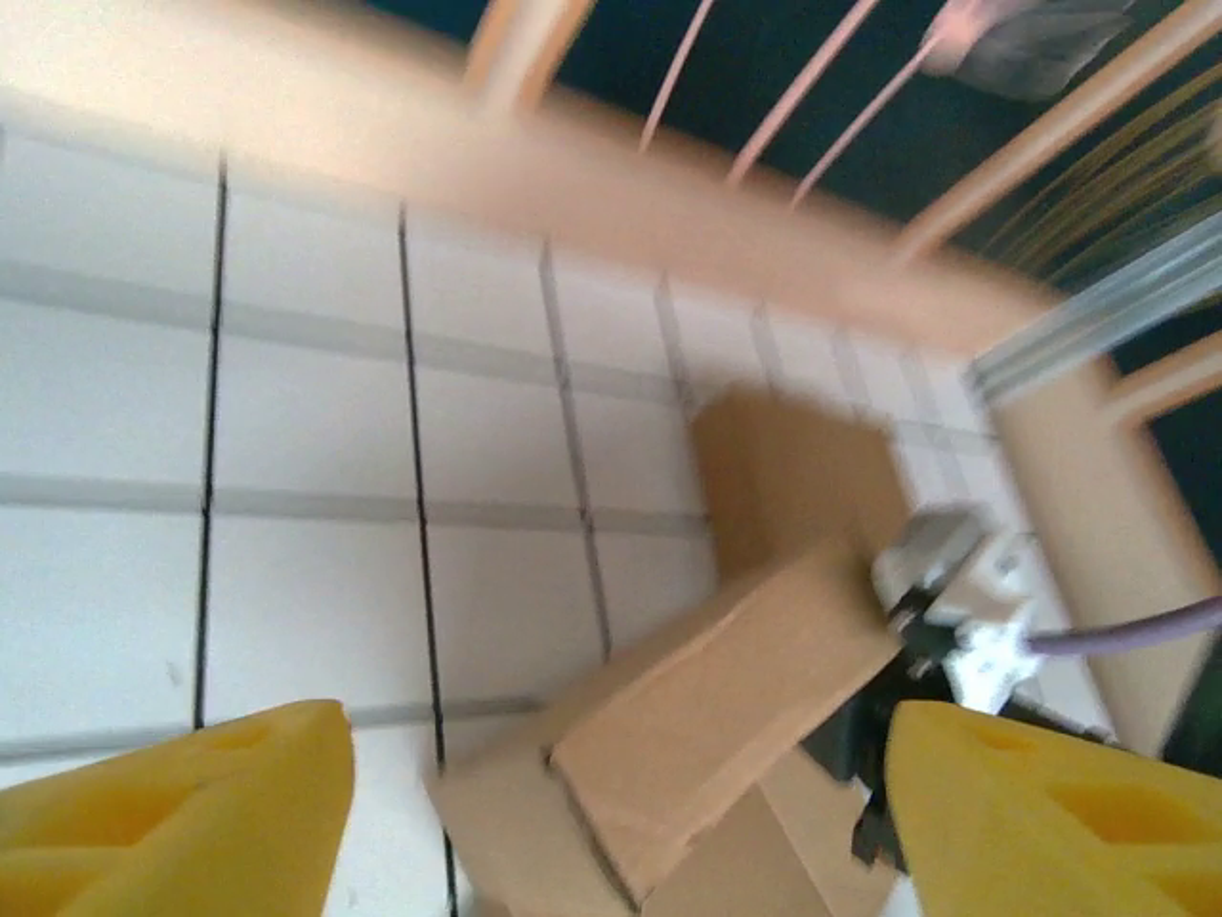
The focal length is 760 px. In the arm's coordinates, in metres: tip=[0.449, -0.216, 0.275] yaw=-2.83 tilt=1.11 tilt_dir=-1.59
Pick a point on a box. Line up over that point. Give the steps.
Box: pixel (760, 854)
Where the gripper would land: (232, 859)
Gap right in the picture ≈ 0.256 m
Gap up in the picture ≈ 0.012 m
Picture right, in the arm's axes = (cos(yaw), sin(yaw)) = (cos(-2.83), sin(-2.83)) = (-0.952, -0.307)
Picture up, in the arm's axes = (-sin(yaw), cos(yaw)) = (0.307, -0.952)
Move = gap right * picture right + gap up * picture up = 0.256 * (-0.952, -0.307) + 0.012 * (0.307, -0.952) = (-0.240, -0.090) m
Target = tip + move = (0.449, -0.216) + (-0.240, -0.090) = (0.209, -0.306) m
Length of the move = sqrt((-0.240)^2 + (-0.090)^2) = 0.256 m
Lined up before the move (within 0.02 m)? 0.256 >= 0.02, so no
